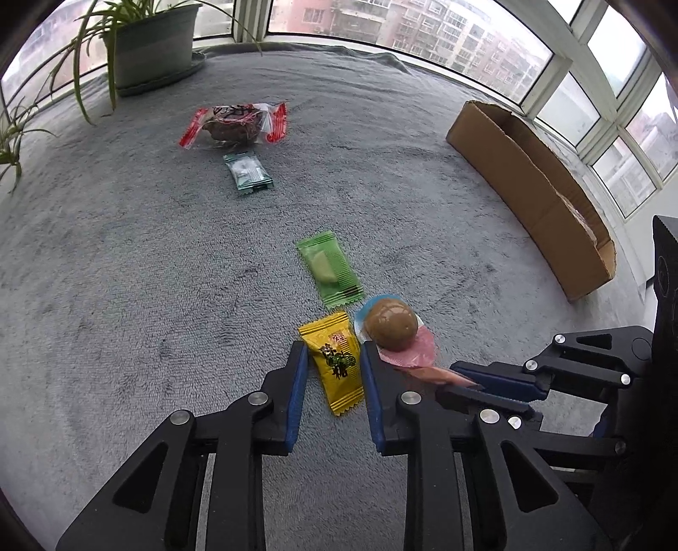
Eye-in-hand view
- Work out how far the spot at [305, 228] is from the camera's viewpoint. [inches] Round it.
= 6
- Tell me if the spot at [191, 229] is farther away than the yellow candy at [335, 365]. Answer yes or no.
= yes
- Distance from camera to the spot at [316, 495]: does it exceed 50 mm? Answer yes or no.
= yes
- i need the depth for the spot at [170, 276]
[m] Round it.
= 0.13
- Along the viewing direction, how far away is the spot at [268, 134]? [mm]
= 170
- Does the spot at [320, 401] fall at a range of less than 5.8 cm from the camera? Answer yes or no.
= no
